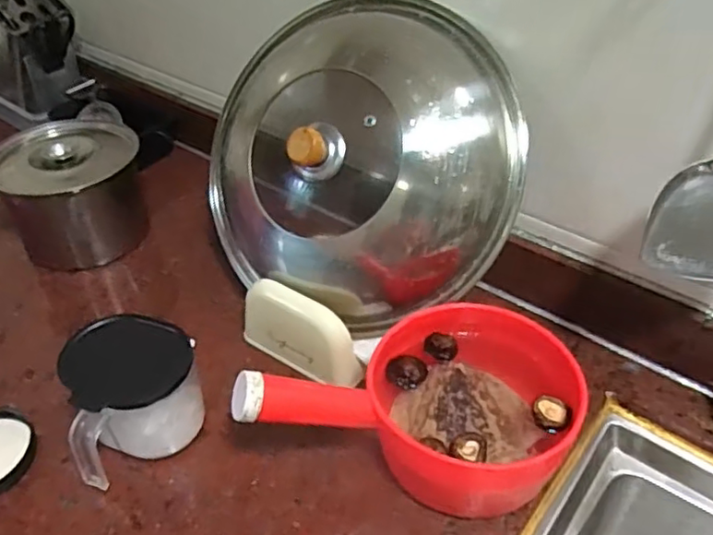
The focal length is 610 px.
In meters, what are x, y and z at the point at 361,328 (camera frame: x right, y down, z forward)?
(0.005, 0.061, 0.611)

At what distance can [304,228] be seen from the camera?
0.66 meters

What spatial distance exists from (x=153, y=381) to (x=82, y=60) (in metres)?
0.79

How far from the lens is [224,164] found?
66.8 centimetres

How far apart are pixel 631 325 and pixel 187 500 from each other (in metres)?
0.46

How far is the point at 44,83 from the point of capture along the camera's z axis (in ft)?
3.39

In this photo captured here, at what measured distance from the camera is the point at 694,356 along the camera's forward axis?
606 millimetres

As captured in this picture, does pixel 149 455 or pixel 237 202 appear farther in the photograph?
pixel 237 202

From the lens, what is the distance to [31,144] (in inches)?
30.19

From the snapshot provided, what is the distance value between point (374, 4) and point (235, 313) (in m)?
0.36

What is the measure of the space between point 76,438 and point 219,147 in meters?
0.34

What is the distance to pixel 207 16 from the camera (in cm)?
124.2

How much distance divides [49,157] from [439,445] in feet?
1.91

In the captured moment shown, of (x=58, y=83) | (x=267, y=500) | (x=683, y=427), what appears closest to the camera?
(x=267, y=500)

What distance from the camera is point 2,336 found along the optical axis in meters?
0.68

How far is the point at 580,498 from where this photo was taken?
1.828ft

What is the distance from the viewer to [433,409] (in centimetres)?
56.3

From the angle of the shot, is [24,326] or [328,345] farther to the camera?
[24,326]

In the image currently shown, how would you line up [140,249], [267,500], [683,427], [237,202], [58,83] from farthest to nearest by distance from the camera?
[58,83], [140,249], [237,202], [683,427], [267,500]

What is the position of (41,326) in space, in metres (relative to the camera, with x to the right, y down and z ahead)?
(-0.365, 0.068, 0.707)

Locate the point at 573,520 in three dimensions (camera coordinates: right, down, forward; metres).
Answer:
(0.193, 0.226, 0.549)

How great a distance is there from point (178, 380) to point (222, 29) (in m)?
0.96

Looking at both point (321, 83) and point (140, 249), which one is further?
point (140, 249)
